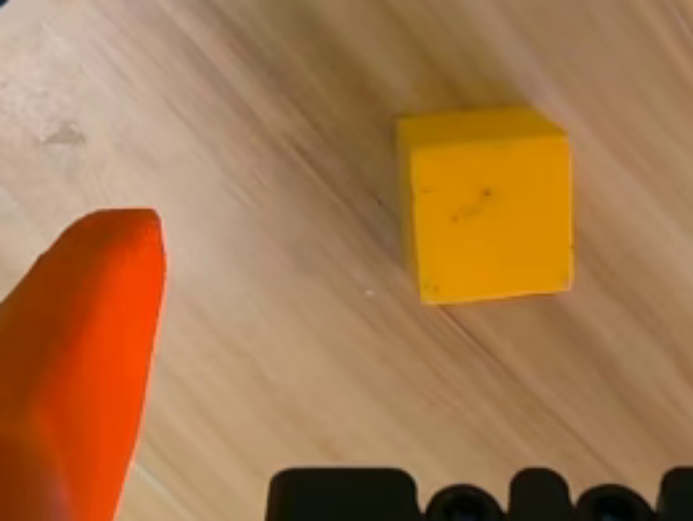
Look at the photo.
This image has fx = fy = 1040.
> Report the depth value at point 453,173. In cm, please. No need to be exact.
Around 25 cm.
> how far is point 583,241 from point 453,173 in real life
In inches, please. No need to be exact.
They're about 3 in apart.
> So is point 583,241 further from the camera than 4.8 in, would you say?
Yes.
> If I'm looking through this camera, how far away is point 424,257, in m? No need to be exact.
Estimated at 0.25 m.
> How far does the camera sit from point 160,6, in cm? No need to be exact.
Maybe 27 cm.
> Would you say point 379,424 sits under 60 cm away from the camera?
Yes.
